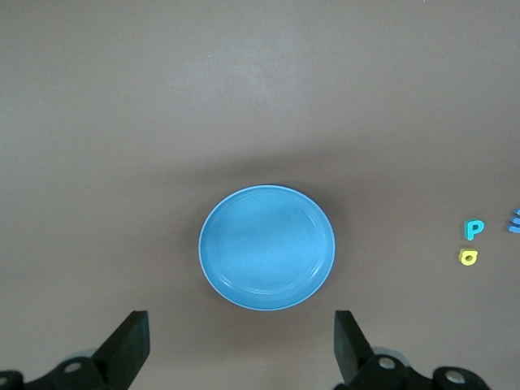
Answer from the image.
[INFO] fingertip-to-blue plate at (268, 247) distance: 31.1 cm.
